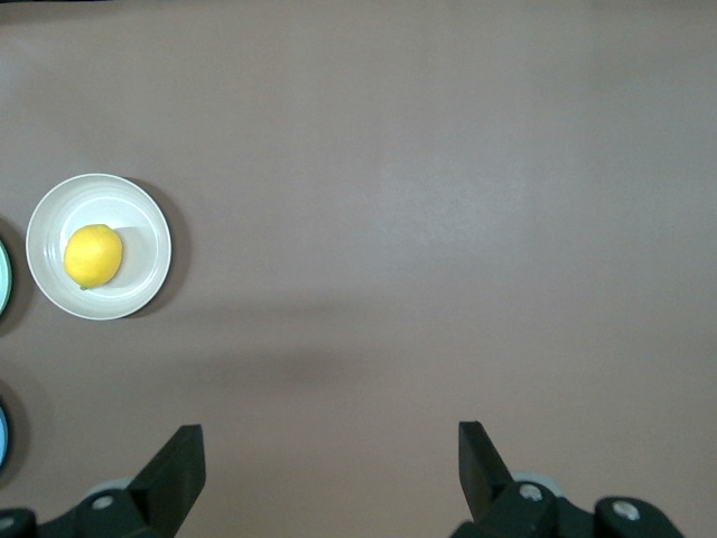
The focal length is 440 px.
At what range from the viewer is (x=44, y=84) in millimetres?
597

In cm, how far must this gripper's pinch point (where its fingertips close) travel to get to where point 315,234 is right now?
44.8

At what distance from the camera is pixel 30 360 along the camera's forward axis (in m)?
0.610

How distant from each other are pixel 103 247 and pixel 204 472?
0.501 meters

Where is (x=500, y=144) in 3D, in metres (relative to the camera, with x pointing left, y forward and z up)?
(-0.188, 0.586, 0.172)

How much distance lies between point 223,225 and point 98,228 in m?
0.158

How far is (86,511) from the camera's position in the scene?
0.100 m

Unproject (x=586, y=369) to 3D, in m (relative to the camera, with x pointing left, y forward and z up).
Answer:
(-0.310, 0.593, -0.135)

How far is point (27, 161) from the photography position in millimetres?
601

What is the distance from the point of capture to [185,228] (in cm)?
59.9

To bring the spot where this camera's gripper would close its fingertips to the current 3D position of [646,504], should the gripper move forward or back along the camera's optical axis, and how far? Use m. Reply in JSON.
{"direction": "back", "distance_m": 0.067}

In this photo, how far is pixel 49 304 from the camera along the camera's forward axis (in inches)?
23.87

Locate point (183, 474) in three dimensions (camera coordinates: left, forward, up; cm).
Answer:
(5.4, 13.1, -6.2)

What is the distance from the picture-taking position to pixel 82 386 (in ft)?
1.997

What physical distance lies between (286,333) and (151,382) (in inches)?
8.02

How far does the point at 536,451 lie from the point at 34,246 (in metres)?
0.742

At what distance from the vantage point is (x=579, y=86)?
0.582 m

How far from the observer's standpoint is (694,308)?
23.11 inches

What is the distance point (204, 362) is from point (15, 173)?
375 millimetres

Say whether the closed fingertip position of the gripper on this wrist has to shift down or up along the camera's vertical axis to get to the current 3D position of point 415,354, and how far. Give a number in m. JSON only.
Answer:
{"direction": "down", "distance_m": 0.056}

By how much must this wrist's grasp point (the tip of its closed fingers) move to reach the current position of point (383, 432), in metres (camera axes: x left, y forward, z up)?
(-0.042, 0.437, -0.164)

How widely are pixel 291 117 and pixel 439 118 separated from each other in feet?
0.661
